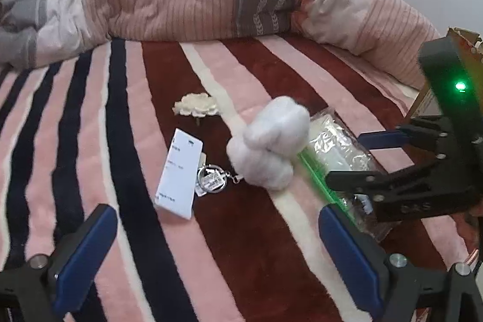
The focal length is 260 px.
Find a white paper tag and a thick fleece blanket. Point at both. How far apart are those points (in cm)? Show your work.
White paper tag: pixel (175, 187), depth ≈ 23.1 cm
Thick fleece blanket: pixel (21, 14), depth ≈ 39.3 cm
Offset in the image plane ≈ 48.2 cm
Depth offset = 39.3 − 23.1 = 16.2 cm
Distance = √(offset in the image plane² + depth offset²) = √(48.2² + 16.2²) = 50.8 cm
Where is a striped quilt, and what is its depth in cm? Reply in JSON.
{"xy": [230, 303], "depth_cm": 17.6}
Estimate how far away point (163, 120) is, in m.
0.318
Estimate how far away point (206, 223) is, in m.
0.226
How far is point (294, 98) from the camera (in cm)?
35.6
